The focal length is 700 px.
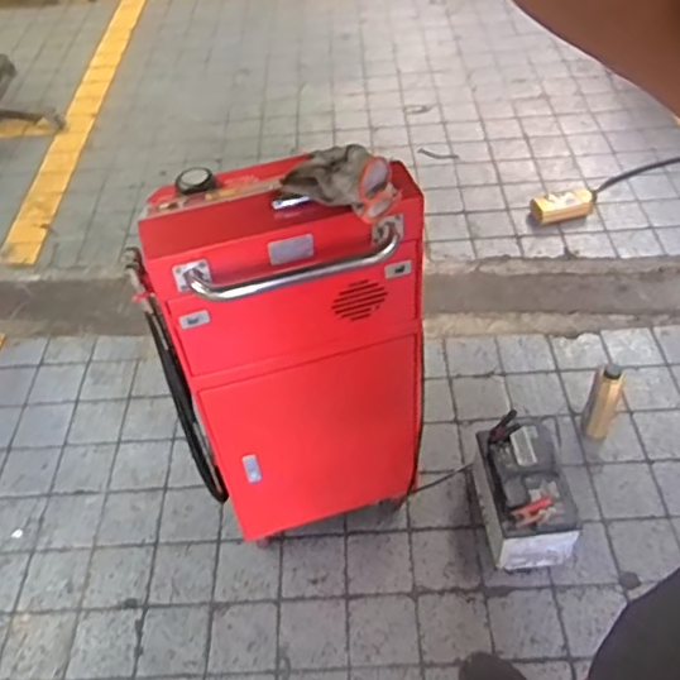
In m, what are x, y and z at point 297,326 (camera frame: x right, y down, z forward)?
(-0.070, -0.022, 1.159)

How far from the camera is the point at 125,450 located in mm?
1912

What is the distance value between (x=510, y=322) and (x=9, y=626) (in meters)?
1.512

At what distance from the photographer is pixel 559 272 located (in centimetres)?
221.4

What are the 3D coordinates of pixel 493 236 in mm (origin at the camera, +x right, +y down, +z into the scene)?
(514, -345, 2357)

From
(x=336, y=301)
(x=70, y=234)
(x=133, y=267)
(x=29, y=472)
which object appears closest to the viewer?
(x=133, y=267)

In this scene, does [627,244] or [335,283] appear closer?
[335,283]

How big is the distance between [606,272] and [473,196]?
574 mm

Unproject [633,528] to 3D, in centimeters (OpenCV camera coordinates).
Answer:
(68.5, 44.1, 164.3)

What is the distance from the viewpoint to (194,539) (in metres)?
1.707

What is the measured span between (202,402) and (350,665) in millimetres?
694

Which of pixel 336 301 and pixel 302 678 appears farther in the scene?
pixel 302 678

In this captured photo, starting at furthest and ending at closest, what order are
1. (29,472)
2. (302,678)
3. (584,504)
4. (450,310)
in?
1. (450,310)
2. (29,472)
3. (584,504)
4. (302,678)

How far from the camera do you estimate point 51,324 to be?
2.265 metres

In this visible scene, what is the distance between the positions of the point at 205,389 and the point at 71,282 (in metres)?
1.420

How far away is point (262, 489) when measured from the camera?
145.3 centimetres

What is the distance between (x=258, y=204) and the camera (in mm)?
1055

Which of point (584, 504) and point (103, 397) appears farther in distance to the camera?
point (103, 397)

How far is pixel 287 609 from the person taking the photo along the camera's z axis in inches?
62.41

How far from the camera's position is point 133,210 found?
2.739m

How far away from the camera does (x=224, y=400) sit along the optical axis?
4.076 ft

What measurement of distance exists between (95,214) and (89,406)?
954 mm

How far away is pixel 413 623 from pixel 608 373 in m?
0.734
